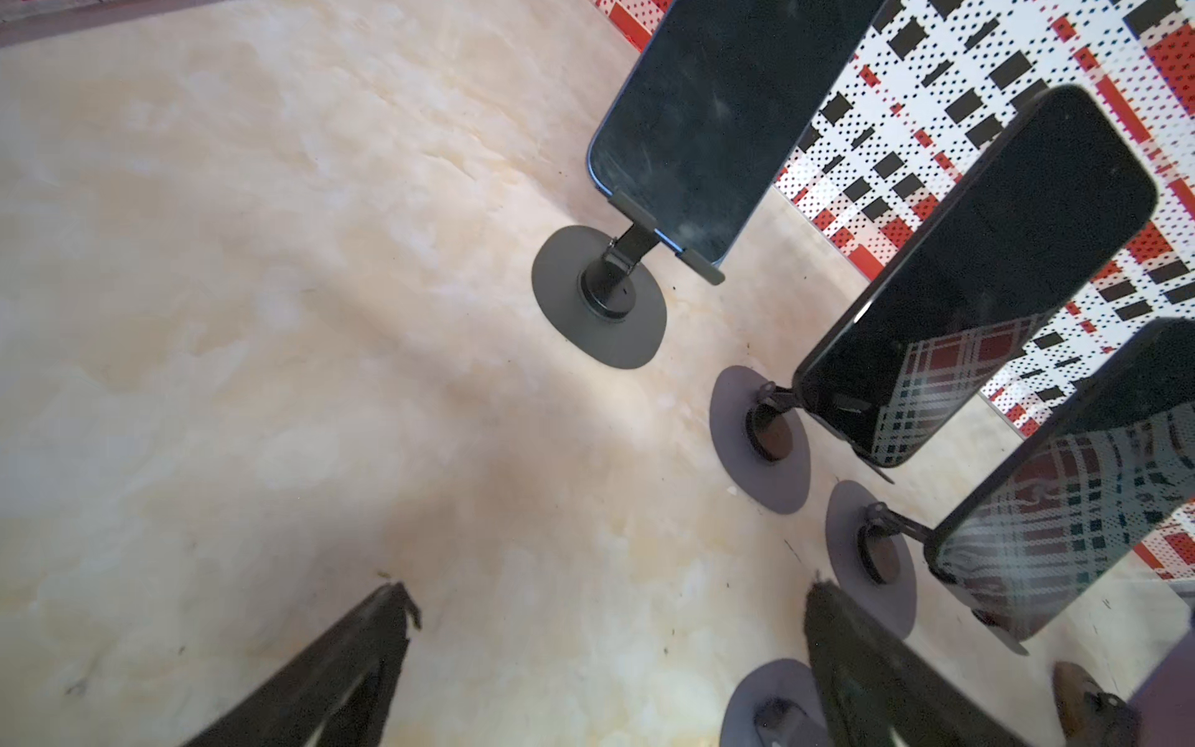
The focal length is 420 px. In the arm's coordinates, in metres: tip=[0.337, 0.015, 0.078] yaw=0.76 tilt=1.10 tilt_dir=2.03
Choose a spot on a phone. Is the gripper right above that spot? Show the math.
Phone: at (1055, 195)
Where the gripper would land: (500, 625)
Offset right in the picture ≈ 0.156 m
Offset up in the picture ≈ 0.134 m
Picture right, in the arm's axes = (cos(yaw), sin(yaw)) = (cos(0.76), sin(0.76)) = (0.725, 0.689)
Picture up, in the arm's axes = (-sin(yaw), cos(yaw)) = (-0.689, 0.725)
Move = offset right · picture right + offset up · picture up = 0.156 · (0.725, 0.689) + 0.134 · (-0.689, 0.725) = (0.021, 0.205) m
Goal = tip + move = (0.337, 0.015) + (0.021, 0.205) = (0.358, 0.220) m
Length of the move = √(0.021² + 0.205²) = 0.206 m
Lined up (within 0.02 m)? 0.206 ≥ 0.02, so no
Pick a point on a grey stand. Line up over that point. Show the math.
Grey stand: at (773, 483)
Where the gripper would land: (500, 625)
Offset right in the picture ≈ 0.155 m
Offset up in the picture ≈ 0.068 m
Picture right, in the arm's axes = (cos(yaw), sin(yaw)) = (cos(0.76), sin(0.76)) = (0.725, 0.689)
Picture up, in the arm's axes = (-sin(yaw), cos(yaw)) = (-0.689, 0.725)
Move = offset right · picture right + offset up · picture up = 0.155 · (0.725, 0.689) + 0.068 · (-0.689, 0.725) = (0.066, 0.156) m
Goal = tip + move = (0.337, 0.015) + (0.066, 0.156) = (0.403, 0.171) m
Length of the move = √(0.066² + 0.156²) = 0.169 m
Lined up already (within 0.02 m)? 0.169 ≥ 0.02, so no
